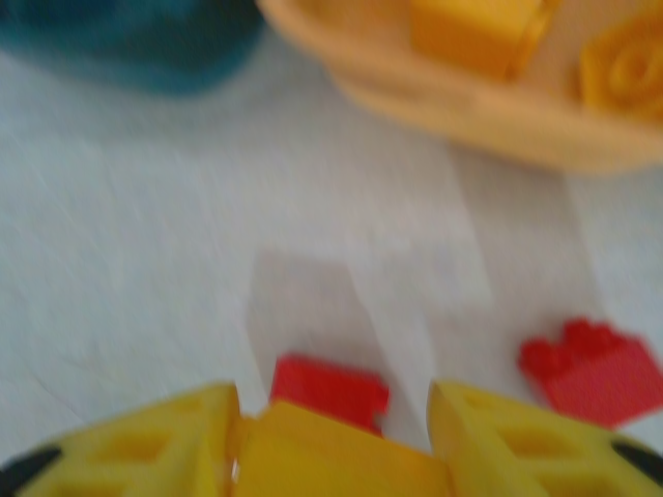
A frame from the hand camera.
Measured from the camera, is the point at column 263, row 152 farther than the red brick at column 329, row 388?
Yep
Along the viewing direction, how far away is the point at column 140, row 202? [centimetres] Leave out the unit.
18.5
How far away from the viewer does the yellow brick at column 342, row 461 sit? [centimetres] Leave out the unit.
7.3
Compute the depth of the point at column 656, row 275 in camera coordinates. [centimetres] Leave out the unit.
14.2
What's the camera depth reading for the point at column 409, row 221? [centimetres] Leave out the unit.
16.0
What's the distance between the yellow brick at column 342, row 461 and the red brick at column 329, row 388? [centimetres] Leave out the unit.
7.5
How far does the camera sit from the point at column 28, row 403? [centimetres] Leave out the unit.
19.1
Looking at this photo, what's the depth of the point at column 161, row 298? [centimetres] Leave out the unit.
18.0
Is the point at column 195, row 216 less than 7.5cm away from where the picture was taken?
Nope
